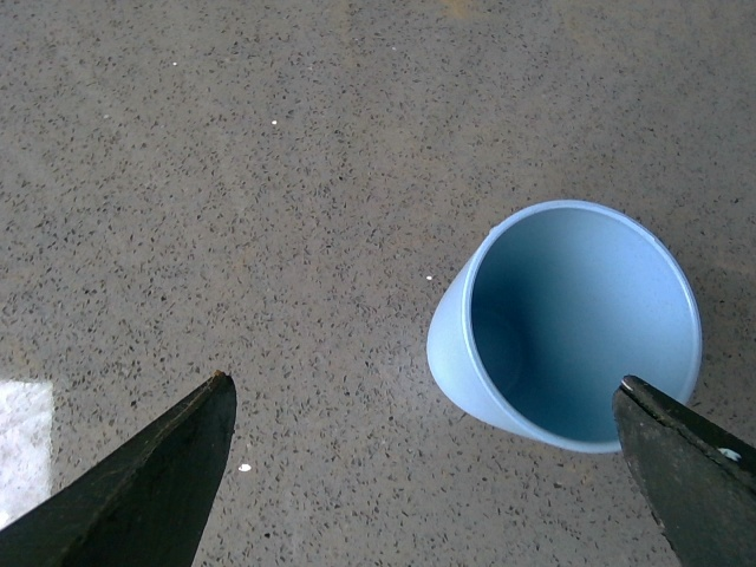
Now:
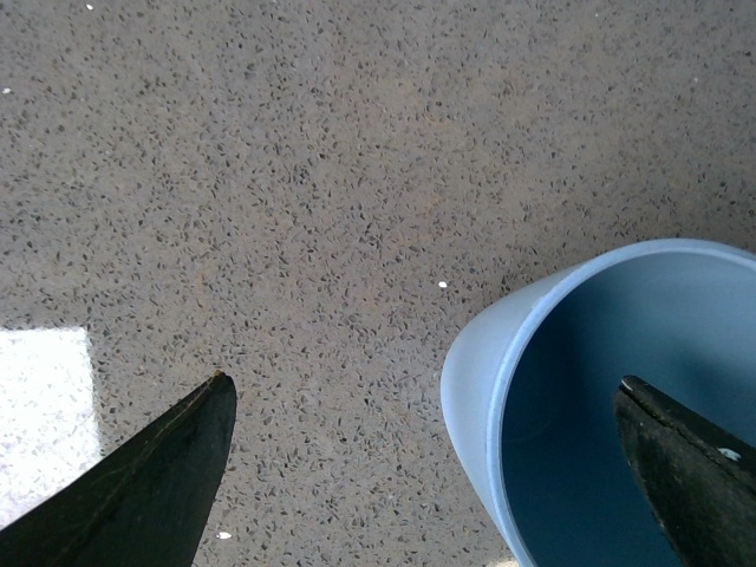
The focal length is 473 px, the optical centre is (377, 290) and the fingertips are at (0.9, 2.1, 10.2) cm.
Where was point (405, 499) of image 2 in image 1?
[395, 444]
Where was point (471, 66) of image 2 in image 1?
[453, 123]
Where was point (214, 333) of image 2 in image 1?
[249, 303]
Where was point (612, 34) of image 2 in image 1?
[555, 109]
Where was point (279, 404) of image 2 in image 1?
[297, 362]
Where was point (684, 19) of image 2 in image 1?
[606, 103]
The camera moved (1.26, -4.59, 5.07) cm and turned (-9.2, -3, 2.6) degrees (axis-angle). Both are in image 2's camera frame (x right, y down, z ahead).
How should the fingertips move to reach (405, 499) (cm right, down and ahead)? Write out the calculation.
In image 1: (395, 444)
Lens distortion: small
Corrected for the turn = (395, 444) rotated by (9.2, 3, -2.6) degrees = (424, 362)
Parallax in y = 362 - 499 = -137 px
Pixels from centre = 362 - 290 = 72 px
Depth = (focal length * move down - pixels from centre * move ahead) / parallax = (473 * (-4.59) - 72 * 5.07) / (-137) = (-2171.07 - 365.04) / (-137) = -2536.11 / (-137) = 18.5 cm
Right of the camera = (x - centre x) * depth / focal length = (405 - 377) * 18.5 / 473 = 1.1 cm
Down from the camera = (y - centre y) * depth / focal length = (499 - 290) * 18.5 / 473 = 8.2 cm
From the fingertips = (right, down, depth) - fingertips = (1.1, 8.2, 18.5) - (0.9, 2.1, 10.2) = (0.2, 6.1, 8.3) cm
Between the fingers? no
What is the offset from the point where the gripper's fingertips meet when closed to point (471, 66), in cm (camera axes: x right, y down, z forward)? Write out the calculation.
In image 1: (453, 123)
Lens distortion: small
Corrected for the turn = (453, 123) rotated by (9.2, 3, -2.6) degrees = (475, 25)
Parallax in y = 25 - 66 = -41 px
Pixels from centre = 25 - 290 = -265 px
Depth = (focal length * move down - pixels from centre * move ahead) / parallax = (473 * (-4.59) - (-265) * 5.07) / (-41) = (-2171.07 - (-1343.55)) / (-41) = -827.52 / (-41) = 20.2 cm
Right of the camera = (x - centre x) * depth / focal length = (471 - 377) * 20.2 / 473 = 4.0 cm
Down from the camera = (y - centre y) * depth / focal length = (66 - 290) * 20.2 / 473 = -9.6 cm
From the fingertips = (right, down, depth) - fingertips = (4.0, -9.6, 20.2) - (0.9, 2.1, 10.2) = (3.1, -11.7, 10.0) cm
Between the fingers? no
